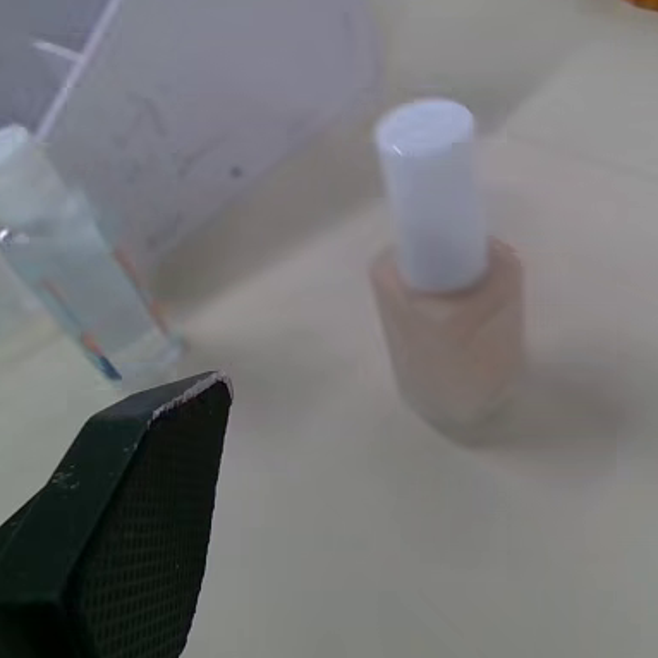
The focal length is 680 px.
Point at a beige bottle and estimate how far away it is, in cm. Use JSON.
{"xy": [449, 284], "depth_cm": 17.7}
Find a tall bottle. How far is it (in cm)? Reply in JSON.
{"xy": [50, 241], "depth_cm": 19.8}
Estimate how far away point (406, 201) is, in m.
0.158
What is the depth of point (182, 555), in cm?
7.8
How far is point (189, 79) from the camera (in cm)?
27.8
